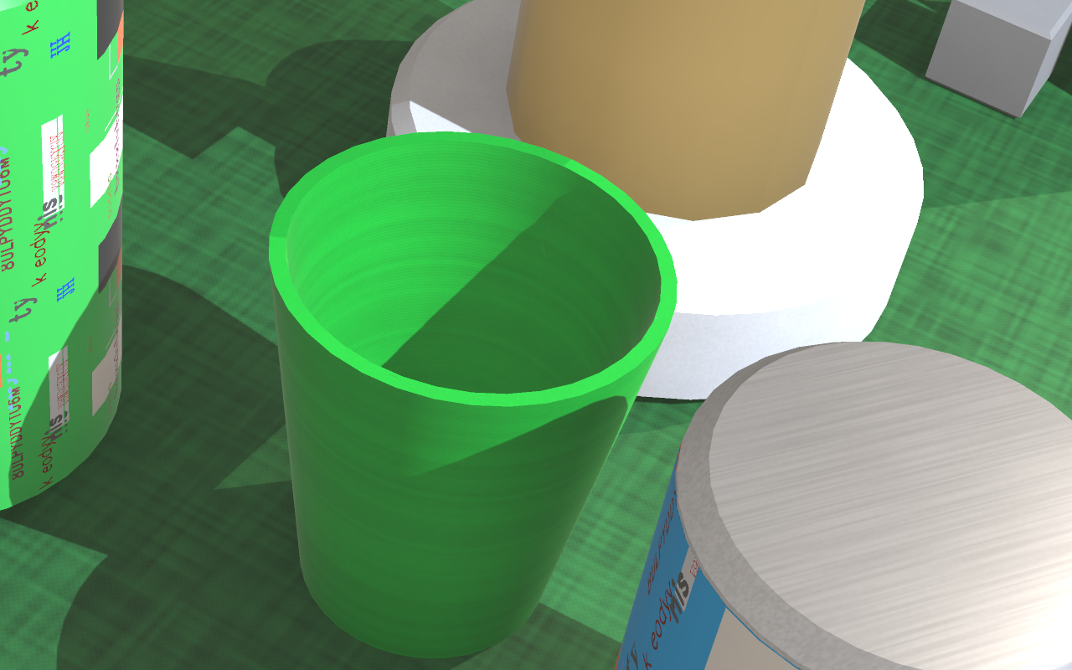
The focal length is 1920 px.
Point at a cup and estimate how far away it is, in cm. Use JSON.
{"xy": [467, 309], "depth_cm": 39.4}
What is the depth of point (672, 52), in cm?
41.3
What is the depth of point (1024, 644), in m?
0.266
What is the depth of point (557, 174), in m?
0.372
